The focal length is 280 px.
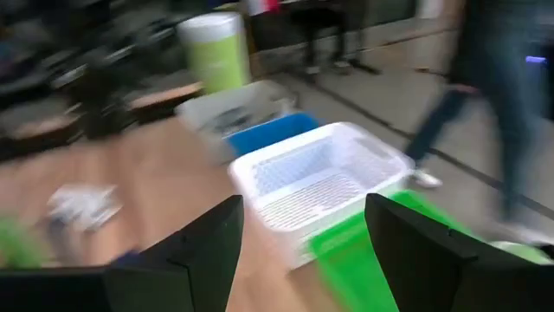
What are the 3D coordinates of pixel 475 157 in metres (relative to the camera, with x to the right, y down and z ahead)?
(1.267, 0.011, 1.825)

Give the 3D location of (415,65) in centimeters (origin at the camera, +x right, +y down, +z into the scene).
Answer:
(150.7, -101.8, 315.3)

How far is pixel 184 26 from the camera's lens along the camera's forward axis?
21.43 inches

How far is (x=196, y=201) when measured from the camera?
0.446m

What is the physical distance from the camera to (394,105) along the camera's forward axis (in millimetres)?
2474

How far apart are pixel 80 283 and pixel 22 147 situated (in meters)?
0.755

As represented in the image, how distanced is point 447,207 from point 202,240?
1.712m

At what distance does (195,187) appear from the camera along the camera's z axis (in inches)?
18.57

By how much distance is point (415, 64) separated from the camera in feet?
10.425

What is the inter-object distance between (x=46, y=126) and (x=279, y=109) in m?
0.587

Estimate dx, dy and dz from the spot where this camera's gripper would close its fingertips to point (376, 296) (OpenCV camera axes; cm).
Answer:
(9.1, 13.3, 19.0)

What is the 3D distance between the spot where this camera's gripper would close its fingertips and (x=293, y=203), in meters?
0.317

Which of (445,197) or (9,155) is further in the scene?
(445,197)

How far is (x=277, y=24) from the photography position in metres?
3.258

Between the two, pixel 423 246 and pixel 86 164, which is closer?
pixel 423 246

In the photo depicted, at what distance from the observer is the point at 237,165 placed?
371mm

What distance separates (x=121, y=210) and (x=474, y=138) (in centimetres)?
226.3

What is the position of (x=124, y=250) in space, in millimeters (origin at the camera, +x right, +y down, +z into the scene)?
(-214, 129, 376)

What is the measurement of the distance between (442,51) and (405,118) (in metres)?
1.861

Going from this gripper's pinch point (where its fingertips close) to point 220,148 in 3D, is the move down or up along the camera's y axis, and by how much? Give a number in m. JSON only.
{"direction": "up", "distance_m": 0.031}

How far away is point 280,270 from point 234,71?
41.8cm

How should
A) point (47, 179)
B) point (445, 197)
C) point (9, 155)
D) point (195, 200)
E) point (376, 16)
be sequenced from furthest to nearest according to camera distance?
point (376, 16)
point (445, 197)
point (9, 155)
point (47, 179)
point (195, 200)

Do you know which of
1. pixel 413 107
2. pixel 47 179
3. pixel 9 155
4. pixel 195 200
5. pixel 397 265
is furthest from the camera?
pixel 413 107

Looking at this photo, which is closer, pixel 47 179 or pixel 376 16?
pixel 47 179

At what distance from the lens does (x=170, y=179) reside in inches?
19.43

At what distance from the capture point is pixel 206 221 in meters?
0.080

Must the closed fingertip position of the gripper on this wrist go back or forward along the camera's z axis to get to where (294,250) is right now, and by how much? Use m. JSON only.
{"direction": "forward", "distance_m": 0.199}
